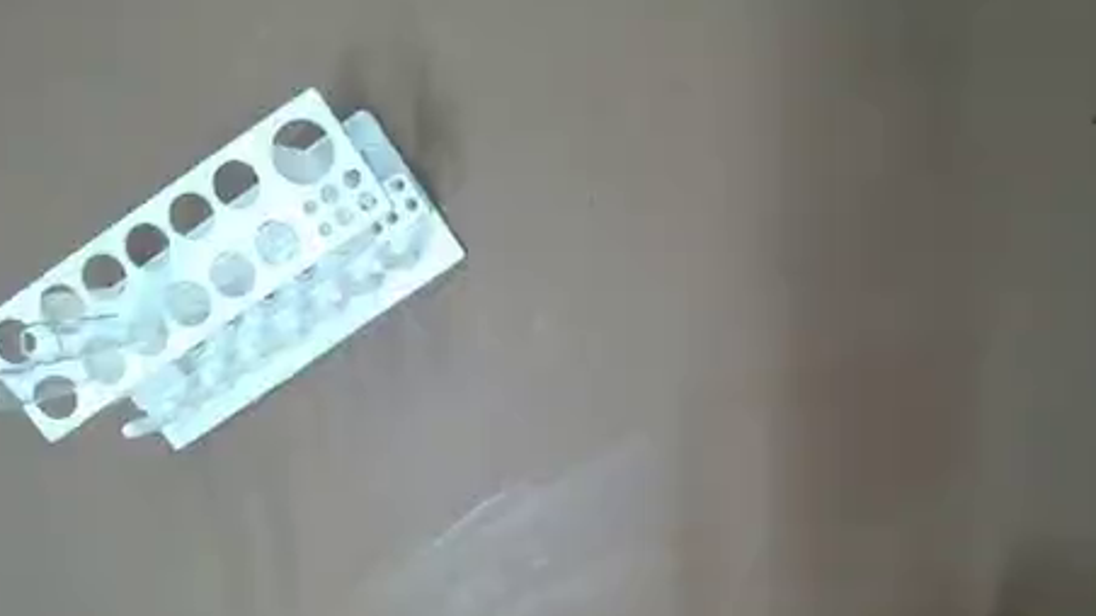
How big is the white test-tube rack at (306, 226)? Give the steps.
Real size ≈ 23.9 cm
Opposite edges: (29, 417), (404, 161)
Apparent size = √((404 − 29)² + (417 − 161)²) = 454 px
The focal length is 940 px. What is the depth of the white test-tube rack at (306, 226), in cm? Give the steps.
Depth = focal length × real size / apparent size = 940 × 23.9 / 454 = 49.5 cm
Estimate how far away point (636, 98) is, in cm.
54.3
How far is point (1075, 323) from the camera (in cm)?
56.9
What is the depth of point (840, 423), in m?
0.58
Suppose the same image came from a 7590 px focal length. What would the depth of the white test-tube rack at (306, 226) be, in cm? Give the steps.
Depth = focal length × real size / apparent size = 7590 × 23.9 / 454 = 399.6 cm
